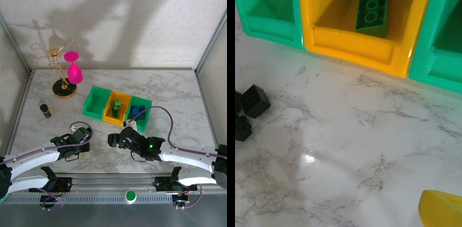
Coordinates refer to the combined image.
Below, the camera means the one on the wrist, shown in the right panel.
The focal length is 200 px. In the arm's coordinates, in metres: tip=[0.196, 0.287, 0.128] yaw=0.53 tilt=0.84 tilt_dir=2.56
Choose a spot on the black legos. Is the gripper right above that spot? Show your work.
Black legos: pixel (235, 113)
Going straight down, the gripper lands at: (375, 193)
Gap right in the image ≈ -0.173 m
Gap up in the image ≈ 0.099 m
Image right, in the arm's axes = (cos(yaw), sin(yaw)) = (cos(0.53), sin(0.53)) = (0.863, 0.506)
Image up, in the arm's axes = (-sin(yaw), cos(yaw)) = (-0.506, 0.863)
Move = gap right · image right + gap up · image up = -0.173 · (0.863, 0.506) + 0.099 · (-0.506, 0.863) = (-0.199, -0.002) m
Goal = tip + move = (0.196, 0.287) + (-0.199, -0.002) = (-0.003, 0.285) m
Length of the move = √((-0.199)² + (-0.002)²) = 0.199 m
Lined up (within 0.02 m)? 0.199 ≥ 0.02, so no
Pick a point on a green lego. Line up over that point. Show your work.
Green lego: pixel (374, 14)
Going straight down, the gripper lands at: (375, 193)
Gap right in the image ≈ 0.019 m
Gap up in the image ≈ 0.181 m
Image right, in the arm's axes = (cos(yaw), sin(yaw)) = (cos(0.53), sin(0.53)) = (0.863, 0.506)
Image up, in the arm's axes = (-sin(yaw), cos(yaw)) = (-0.506, 0.863)
Move = gap right · image right + gap up · image up = 0.019 · (0.863, 0.506) + 0.181 · (-0.506, 0.863) = (-0.075, 0.166) m
Goal = tip + move = (0.196, 0.287) + (-0.075, 0.166) = (0.121, 0.453) m
Length of the move = √((-0.075)² + 0.166²) = 0.182 m
Lined up before the move (within 0.02 m)? 0.182 ≥ 0.02, so no
